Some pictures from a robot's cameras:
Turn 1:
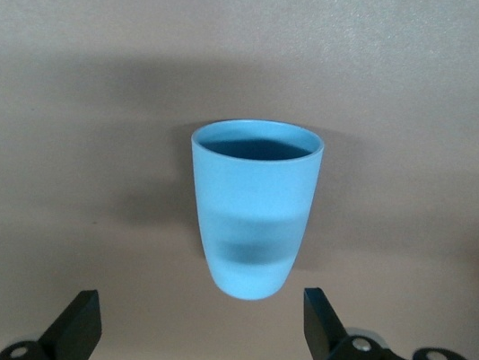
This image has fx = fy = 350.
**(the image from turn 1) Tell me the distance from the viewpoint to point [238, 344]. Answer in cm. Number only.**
30.9

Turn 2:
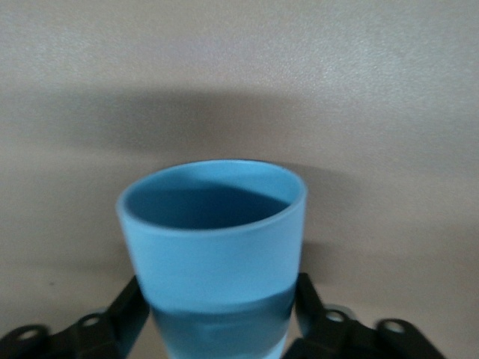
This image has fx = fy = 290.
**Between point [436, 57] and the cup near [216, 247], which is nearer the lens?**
cup near [216, 247]

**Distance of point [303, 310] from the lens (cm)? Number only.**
13.1

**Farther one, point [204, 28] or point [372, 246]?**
point [372, 246]

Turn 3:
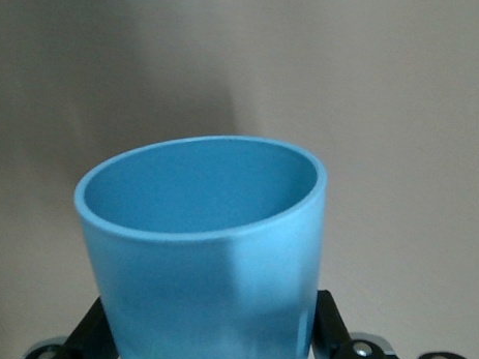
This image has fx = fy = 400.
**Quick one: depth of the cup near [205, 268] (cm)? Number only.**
10.7

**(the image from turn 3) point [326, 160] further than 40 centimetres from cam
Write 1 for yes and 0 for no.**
0

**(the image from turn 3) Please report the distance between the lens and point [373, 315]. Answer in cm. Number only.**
23.3

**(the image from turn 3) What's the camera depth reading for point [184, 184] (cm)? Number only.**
16.9

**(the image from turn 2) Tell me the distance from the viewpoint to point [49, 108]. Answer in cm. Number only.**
15.5

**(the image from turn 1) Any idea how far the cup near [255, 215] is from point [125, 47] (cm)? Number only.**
13.9

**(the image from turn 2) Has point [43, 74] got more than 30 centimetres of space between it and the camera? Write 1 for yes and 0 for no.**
0

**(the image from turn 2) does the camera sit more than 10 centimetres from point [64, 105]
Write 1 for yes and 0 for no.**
1

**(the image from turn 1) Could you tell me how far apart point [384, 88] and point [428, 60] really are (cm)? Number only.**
2.9

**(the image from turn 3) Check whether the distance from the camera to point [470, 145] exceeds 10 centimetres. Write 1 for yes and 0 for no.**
1

